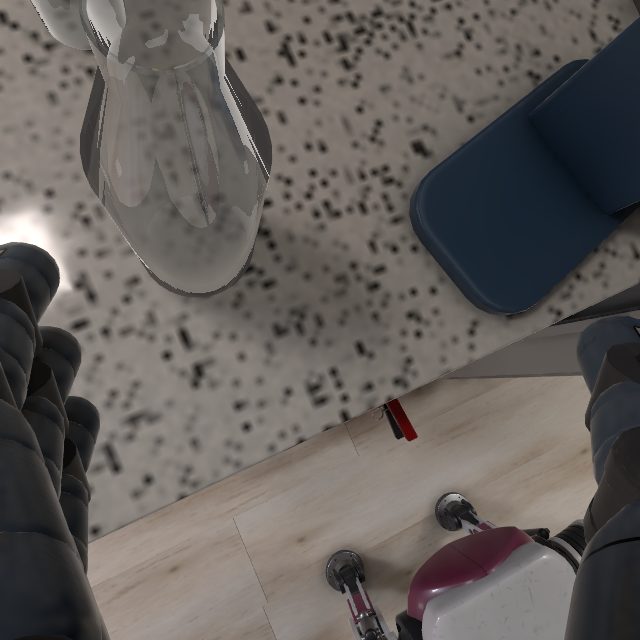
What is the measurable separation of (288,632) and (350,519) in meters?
0.30

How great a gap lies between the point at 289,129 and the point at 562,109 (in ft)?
0.71

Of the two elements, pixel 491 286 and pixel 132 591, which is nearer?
pixel 491 286

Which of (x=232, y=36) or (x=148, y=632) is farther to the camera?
(x=148, y=632)

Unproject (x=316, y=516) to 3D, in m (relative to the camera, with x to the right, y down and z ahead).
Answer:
(-0.009, 0.495, 1.263)

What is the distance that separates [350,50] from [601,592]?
0.45m

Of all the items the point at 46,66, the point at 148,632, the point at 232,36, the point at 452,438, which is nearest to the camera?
the point at 46,66

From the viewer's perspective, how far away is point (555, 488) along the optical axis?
139.3cm

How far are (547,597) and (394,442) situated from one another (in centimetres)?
58.6

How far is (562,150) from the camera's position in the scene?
0.42m

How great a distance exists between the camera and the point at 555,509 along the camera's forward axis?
138.5 cm

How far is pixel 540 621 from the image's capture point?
76.1 cm

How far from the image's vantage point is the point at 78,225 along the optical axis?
0.37 metres

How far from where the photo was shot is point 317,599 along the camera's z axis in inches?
48.71

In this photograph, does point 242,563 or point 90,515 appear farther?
point 242,563

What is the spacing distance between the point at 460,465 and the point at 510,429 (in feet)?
0.59

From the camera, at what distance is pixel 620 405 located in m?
0.10

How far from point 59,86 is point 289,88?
0.17m

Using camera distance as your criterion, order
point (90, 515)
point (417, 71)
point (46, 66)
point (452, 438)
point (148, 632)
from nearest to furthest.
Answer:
point (90, 515), point (46, 66), point (417, 71), point (148, 632), point (452, 438)

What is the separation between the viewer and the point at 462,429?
136.5cm

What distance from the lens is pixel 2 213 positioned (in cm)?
35.9

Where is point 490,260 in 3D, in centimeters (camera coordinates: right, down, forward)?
(13.8, -4.8, 40.7)

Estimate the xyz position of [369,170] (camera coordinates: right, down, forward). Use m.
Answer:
(0.041, -0.124, 0.417)
